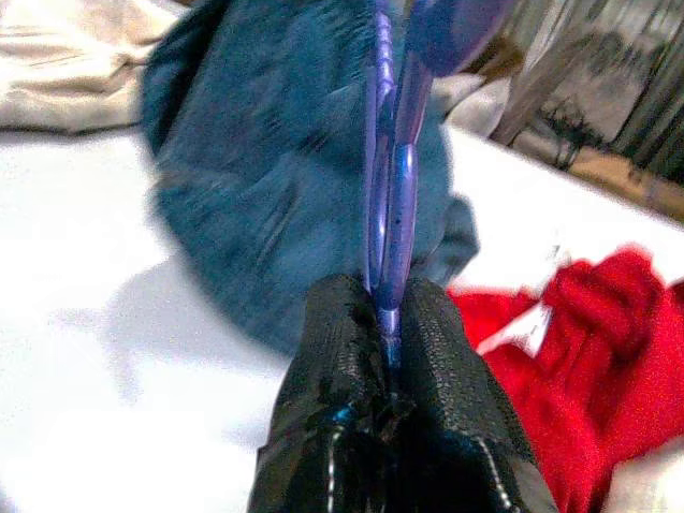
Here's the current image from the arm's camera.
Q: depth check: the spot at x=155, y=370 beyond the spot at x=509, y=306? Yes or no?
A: No.
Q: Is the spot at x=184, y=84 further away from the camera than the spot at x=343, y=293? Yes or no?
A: Yes.
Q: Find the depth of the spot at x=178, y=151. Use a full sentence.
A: The depth at the spot at x=178, y=151 is 0.230 meters.
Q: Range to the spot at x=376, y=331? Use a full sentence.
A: The distance from the camera to the spot at x=376, y=331 is 0.074 meters.
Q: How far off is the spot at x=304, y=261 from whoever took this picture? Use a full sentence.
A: The estimated depth of the spot at x=304, y=261 from the camera is 0.216 meters.
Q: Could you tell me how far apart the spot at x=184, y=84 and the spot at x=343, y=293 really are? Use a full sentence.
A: A string stretched from the spot at x=184, y=84 to the spot at x=343, y=293 would measure 0.211 meters.
